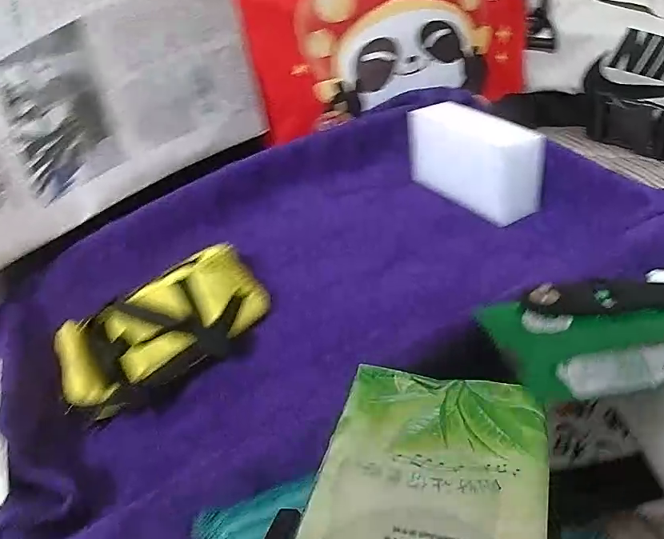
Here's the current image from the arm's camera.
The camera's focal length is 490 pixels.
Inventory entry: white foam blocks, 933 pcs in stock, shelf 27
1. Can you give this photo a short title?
Assorted items on and around a purple cloth
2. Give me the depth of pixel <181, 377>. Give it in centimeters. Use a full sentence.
The camera sees pixel <181, 377> at a depth of 21.9 centimetres.
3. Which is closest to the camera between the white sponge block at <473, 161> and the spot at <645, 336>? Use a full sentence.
Of the spot at <645, 336> and the white sponge block at <473, 161>, the one nearer the lens is the spot at <645, 336>.
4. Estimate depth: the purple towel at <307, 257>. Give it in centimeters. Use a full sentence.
Along the camera's viewing axis, the purple towel at <307, 257> is 27.1 centimetres out.
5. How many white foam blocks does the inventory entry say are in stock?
933 pcs
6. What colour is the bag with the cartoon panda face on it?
Mostly red
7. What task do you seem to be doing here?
Possibly picking up or sorting items on a cloth
